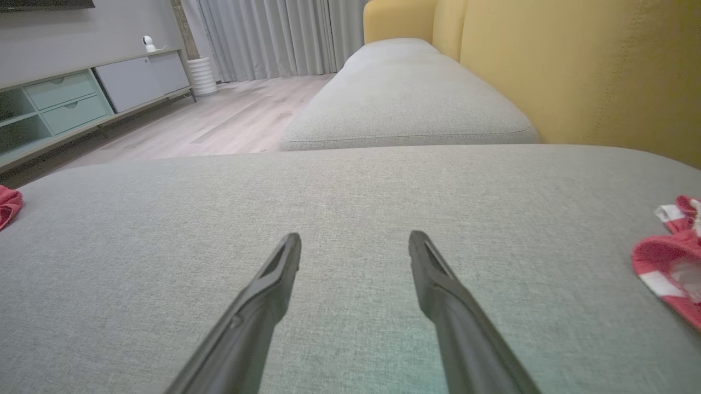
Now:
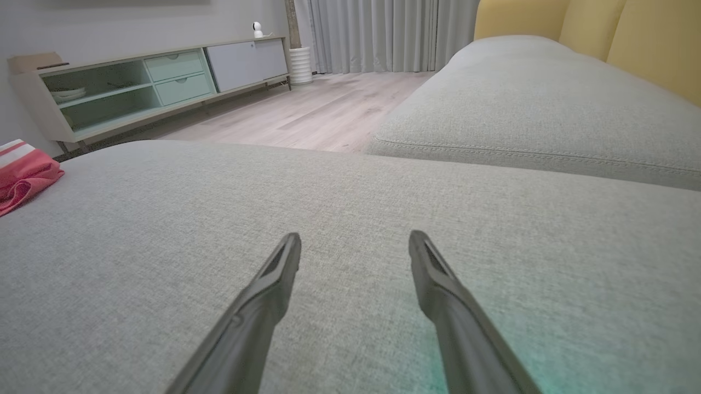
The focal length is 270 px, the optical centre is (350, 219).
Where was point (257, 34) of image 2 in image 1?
[149, 48]
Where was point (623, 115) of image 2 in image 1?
[442, 104]
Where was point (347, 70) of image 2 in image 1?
[252, 77]
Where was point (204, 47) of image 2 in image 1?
[92, 67]
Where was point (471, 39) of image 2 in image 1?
[362, 42]
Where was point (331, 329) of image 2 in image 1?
[262, 221]
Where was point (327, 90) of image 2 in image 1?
[235, 98]
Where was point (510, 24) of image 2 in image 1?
[391, 29]
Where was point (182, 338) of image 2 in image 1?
[192, 240]
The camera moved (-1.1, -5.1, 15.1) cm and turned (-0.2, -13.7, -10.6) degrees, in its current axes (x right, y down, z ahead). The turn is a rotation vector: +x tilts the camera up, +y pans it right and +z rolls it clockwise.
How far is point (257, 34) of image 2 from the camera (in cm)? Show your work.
Same point in image 1: (149, 48)
Lens distortion: too large to triangulate
Depth: about 246.2 cm
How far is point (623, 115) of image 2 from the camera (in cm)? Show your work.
Same point in image 1: (442, 104)
Lens distortion: too large to triangulate
Depth: about 35.7 cm
